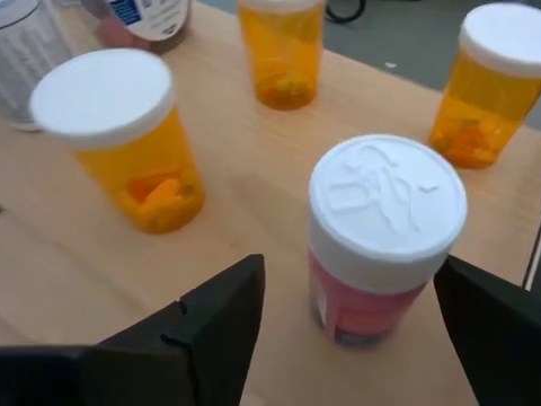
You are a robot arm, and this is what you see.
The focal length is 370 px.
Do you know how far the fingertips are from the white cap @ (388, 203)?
approx 3 cm
